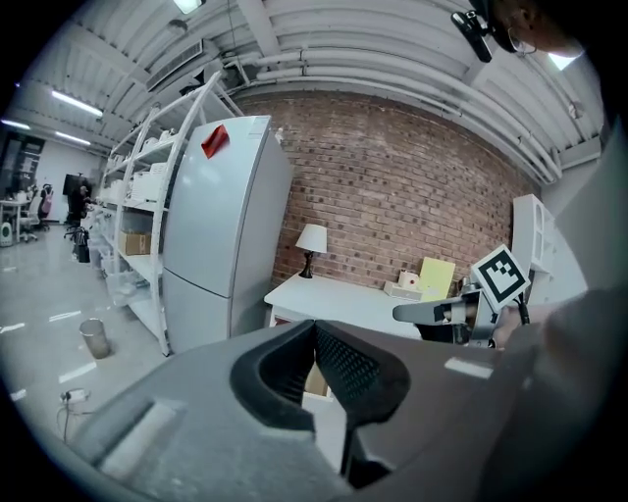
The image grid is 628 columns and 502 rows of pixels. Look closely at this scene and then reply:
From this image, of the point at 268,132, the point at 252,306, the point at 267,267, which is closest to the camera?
the point at 268,132

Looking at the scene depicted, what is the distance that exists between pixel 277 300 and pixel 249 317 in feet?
1.394

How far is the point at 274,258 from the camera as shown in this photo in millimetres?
1104

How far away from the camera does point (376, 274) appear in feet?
3.543

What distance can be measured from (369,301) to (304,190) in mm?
942

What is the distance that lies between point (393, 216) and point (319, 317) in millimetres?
934

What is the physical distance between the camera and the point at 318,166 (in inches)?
44.14

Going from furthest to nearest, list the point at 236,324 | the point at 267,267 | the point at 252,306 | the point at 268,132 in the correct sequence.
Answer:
the point at 267,267 > the point at 252,306 > the point at 236,324 > the point at 268,132

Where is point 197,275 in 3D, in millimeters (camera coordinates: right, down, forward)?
(-567, 115, 591)

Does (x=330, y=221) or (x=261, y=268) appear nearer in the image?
(x=261, y=268)

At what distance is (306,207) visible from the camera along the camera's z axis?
3.745ft

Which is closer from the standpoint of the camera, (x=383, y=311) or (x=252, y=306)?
(x=383, y=311)

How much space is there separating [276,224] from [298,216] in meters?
0.230

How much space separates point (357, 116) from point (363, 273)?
55.86 inches

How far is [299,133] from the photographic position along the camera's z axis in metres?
1.137

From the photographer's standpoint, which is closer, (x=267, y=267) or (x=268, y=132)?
(x=268, y=132)

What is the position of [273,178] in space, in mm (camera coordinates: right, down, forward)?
(-244, -408, 768)

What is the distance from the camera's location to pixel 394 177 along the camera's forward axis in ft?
3.408

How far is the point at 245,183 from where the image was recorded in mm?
545

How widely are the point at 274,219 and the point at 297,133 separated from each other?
896mm

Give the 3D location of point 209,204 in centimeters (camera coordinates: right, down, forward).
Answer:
(-48.3, -21.1, 56.7)

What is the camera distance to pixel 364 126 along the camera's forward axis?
105.6cm

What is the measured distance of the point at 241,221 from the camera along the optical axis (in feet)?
1.914
